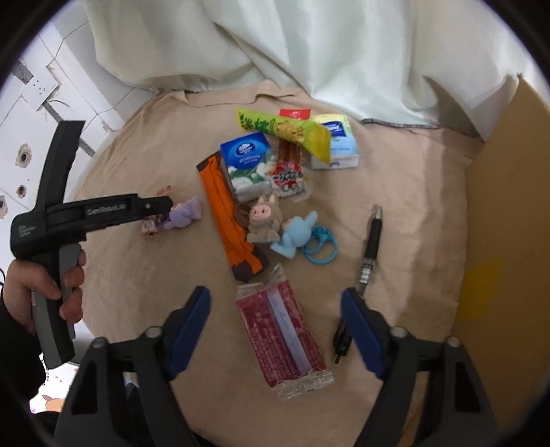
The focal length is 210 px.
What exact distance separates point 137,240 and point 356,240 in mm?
249

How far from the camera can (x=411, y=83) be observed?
0.18 m

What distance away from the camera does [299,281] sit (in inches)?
6.84

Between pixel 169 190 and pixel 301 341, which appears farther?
pixel 169 190

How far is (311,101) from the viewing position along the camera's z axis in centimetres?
26.9

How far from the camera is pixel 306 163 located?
0.687ft

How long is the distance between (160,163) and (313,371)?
0.31 m

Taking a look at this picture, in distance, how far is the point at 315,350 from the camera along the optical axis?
0.13m

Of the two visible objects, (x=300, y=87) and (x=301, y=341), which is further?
(x=300, y=87)

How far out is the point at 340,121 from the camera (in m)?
0.22

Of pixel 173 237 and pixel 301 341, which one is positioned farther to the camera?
pixel 173 237

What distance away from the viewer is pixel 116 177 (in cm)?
27.9

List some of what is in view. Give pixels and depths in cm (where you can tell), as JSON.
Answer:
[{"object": "yellow-green bar", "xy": [285, 130]}, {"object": "orange packet", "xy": [226, 206], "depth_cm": 20.5}, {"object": "black pen", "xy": [370, 248], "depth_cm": 16.3}, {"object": "dark red packet", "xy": [282, 330]}, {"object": "pig plush", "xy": [262, 220], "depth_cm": 17.8}, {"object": "blue plush", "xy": [295, 237], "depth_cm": 17.3}]

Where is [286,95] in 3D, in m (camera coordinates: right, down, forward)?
(0.019, -0.211, 0.286)

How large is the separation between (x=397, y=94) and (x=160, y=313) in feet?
1.28

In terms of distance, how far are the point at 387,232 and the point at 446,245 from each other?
0.221ft

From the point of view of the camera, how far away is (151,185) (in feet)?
0.83

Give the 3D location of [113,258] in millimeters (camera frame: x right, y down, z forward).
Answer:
(-213, 38, 220)
